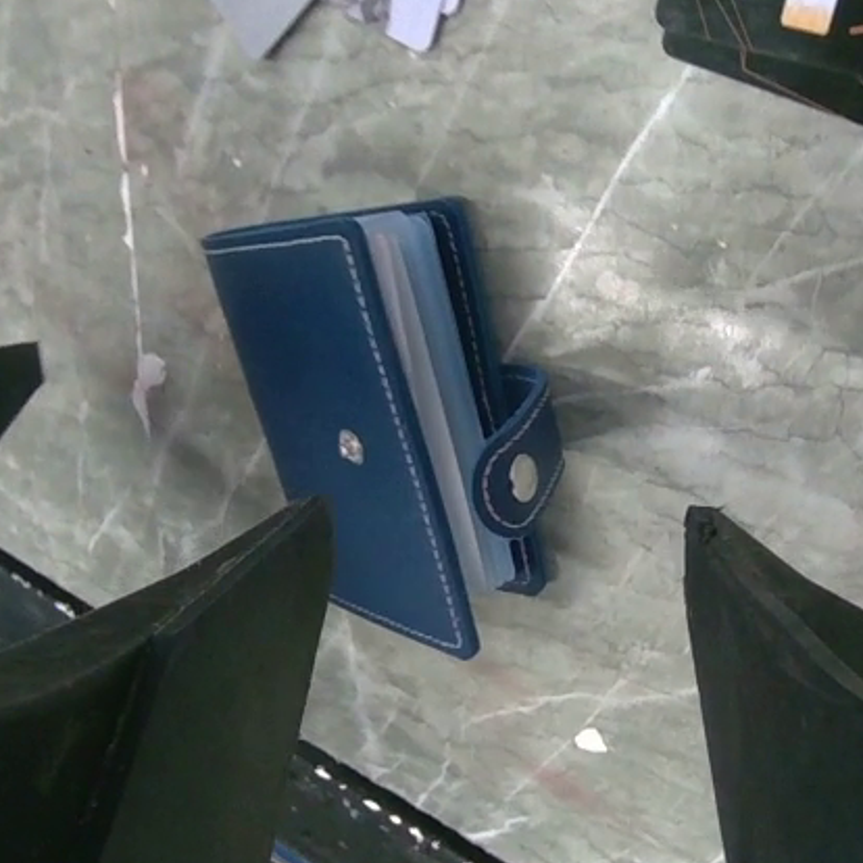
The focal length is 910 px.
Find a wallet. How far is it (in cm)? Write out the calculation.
Pixel: (407, 426)
Edge pixels: (341, 215), (468, 595)
Apparent size = √((468 - 341)² + (595 - 215)²) = 401 px
Actual size ≈ 8.8 cm
Depth = focal length · actual size / apparent size = 910 · 8.8 / 401 = 20.0 cm
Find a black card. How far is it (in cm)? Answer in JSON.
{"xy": [861, 9], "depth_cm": 15.1}
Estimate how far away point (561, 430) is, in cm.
21.8
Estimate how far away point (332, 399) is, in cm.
20.6
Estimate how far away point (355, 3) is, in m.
0.198
